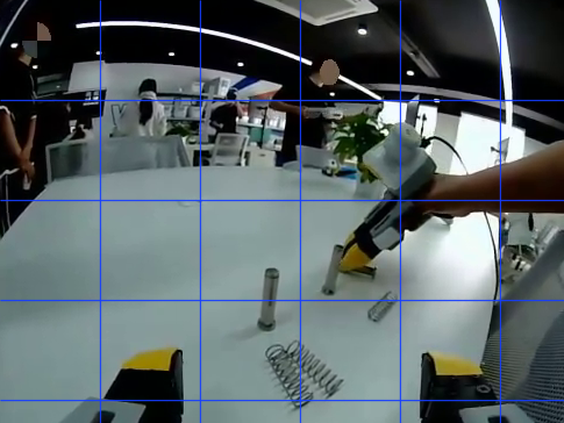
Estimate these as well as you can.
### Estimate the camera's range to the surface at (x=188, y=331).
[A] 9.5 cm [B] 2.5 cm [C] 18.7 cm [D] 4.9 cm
[C]

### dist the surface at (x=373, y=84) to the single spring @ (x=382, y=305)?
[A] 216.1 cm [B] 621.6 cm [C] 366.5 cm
[B]

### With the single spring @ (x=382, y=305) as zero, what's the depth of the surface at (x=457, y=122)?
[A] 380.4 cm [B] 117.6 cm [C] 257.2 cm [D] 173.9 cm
[A]

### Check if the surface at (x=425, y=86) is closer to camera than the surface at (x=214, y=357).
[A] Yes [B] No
[B]

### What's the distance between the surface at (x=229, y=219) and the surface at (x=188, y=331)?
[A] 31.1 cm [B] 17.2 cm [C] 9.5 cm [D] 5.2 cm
[A]

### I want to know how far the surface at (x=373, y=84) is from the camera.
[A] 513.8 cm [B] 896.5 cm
[A]

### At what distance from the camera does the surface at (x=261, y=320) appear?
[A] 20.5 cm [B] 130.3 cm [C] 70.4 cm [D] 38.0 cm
[A]

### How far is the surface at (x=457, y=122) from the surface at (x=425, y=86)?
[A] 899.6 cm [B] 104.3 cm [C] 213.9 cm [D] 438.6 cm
[B]

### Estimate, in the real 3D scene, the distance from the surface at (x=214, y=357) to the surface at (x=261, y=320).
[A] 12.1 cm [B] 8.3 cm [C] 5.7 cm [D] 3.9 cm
[C]

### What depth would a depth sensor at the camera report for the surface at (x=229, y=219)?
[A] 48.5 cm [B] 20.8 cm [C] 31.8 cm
[A]

